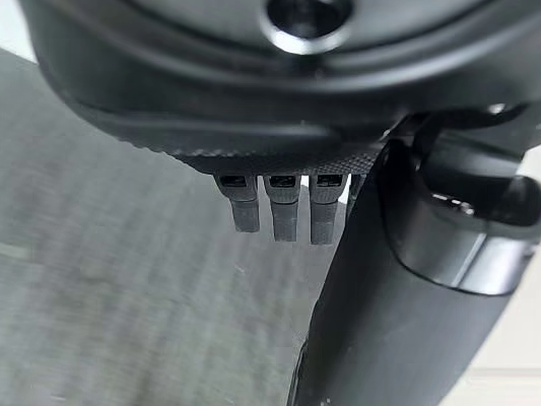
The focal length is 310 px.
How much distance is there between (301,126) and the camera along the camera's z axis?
0.062m

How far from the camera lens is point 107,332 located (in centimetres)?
53.2

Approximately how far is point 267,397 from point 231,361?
98 mm

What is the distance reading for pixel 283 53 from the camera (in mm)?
53

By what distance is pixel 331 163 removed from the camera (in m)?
0.092

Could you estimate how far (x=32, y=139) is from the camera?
621 millimetres

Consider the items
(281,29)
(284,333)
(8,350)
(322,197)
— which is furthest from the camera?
(284,333)

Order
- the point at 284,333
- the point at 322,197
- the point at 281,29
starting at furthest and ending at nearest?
the point at 284,333
the point at 322,197
the point at 281,29

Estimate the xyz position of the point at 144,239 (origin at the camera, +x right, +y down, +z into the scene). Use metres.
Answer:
(-0.237, 0.071, 0.611)

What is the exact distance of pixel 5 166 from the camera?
58.8 centimetres

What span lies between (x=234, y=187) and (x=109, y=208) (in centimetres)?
56.2

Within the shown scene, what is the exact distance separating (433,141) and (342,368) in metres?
0.046

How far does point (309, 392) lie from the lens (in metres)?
0.066

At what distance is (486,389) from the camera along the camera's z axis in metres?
0.559

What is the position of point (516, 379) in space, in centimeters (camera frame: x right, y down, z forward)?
(47.7, 34.2, 51.7)

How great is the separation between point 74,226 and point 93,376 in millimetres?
254

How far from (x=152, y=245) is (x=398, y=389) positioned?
24.07 inches

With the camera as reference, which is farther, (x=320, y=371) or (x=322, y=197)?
(x=322, y=197)

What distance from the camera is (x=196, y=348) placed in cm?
56.2

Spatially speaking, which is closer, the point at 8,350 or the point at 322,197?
the point at 322,197

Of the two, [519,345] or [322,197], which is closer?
[322,197]

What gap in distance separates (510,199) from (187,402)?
617 mm

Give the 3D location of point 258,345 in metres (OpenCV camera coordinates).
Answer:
(-0.025, 0.286, 0.597)
